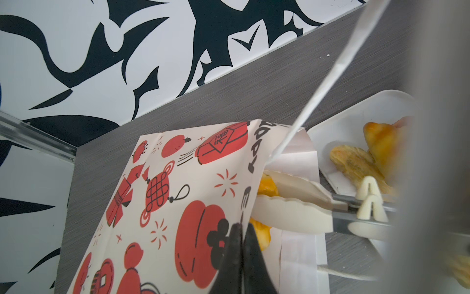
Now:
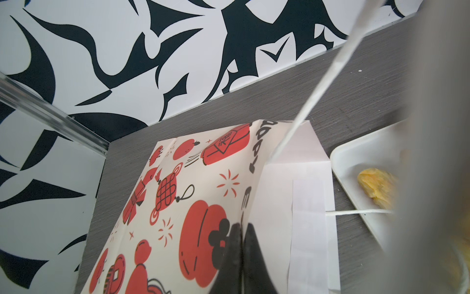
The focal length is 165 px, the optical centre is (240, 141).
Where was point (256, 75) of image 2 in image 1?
[230, 65]
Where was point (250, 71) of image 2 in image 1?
[224, 61]
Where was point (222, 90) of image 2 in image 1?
[197, 82]
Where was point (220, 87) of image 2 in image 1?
[194, 79]
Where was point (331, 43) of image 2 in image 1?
[301, 30]
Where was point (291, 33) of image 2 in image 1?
[262, 20]
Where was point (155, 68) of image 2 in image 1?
[120, 62]
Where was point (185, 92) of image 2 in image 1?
[157, 86]
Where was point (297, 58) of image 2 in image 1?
[269, 46]
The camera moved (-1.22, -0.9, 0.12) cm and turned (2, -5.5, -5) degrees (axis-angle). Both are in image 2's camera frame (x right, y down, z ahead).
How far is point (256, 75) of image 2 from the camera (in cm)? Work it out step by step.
In image 1: (230, 65)
Lens distortion: small, but non-square pixels can throw off triangulation
Depth by eye ~ 49.8 cm
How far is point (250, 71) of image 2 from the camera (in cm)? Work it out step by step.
In image 1: (224, 61)
Lens distortion: small, but non-square pixels can throw off triangulation
Depth by eye ~ 48.7 cm
